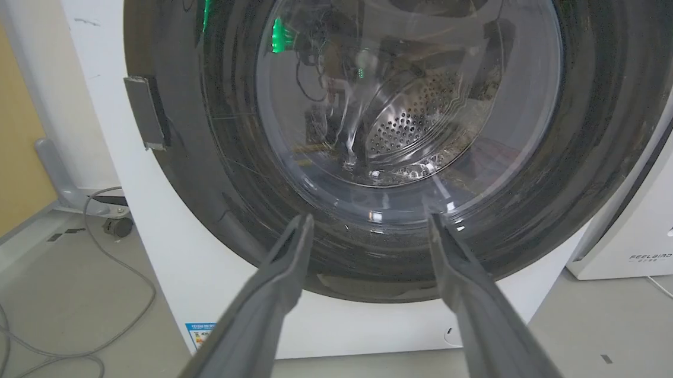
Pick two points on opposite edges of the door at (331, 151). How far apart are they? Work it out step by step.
Actual span ~ 47.2 cm
Edges: (164, 151), (641, 151)
Span in the image = 641 - 164 = 477 px
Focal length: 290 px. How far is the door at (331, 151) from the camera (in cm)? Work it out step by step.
Depth = focal length * actual span / span in the image = 290 * 47.2 / 477 = 28.7 cm
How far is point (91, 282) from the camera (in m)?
0.652
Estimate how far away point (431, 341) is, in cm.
53.9
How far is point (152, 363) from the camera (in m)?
0.515
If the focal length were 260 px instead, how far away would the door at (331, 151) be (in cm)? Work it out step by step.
Depth = focal length * actual span / span in the image = 260 * 47.2 / 477 = 25.7 cm
